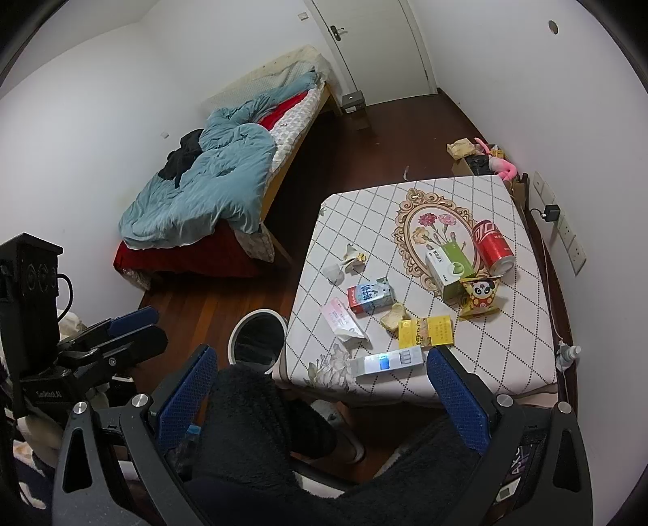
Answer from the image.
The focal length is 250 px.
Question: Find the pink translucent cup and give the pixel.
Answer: I can't answer that: there isn't a pink translucent cup in the photo.

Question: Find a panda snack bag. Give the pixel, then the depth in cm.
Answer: (480,297), 37.1 centimetres

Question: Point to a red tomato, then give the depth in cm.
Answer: I can't see the red tomato here.

